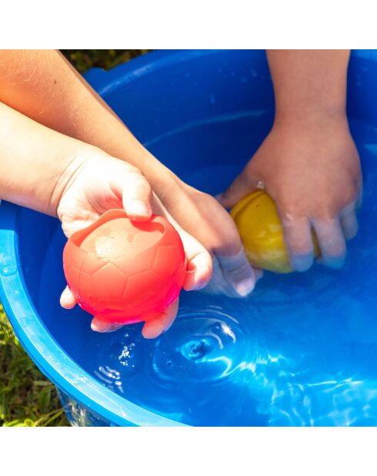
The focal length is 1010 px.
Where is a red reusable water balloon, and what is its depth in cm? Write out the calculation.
Position in the image: (125, 266)
Endpoints: (65, 269), (185, 265)
Size in the image = sqrt((185 - 65)^2 + (269 - 265)^2) = 120 px
Physical size: about 5.9 cm
Distance from the camera = focal length * physical size / size in the image = 1010 * 5.9 / 120 = 49.7 cm
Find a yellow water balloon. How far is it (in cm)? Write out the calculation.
Position in the image: (262, 232)
Endpoints: (245, 196), (281, 272)
Size in the image = sqrt((281 - 245)^2 + (272 - 196)^2) = 84 px
Physical size: about 5.2 cm
Distance from the camera = focal length * physical size / size in the image = 1010 * 5.2 / 84 = 62.5 cm
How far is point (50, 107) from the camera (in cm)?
58.2
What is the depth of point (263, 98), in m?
0.68
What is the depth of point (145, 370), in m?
0.62
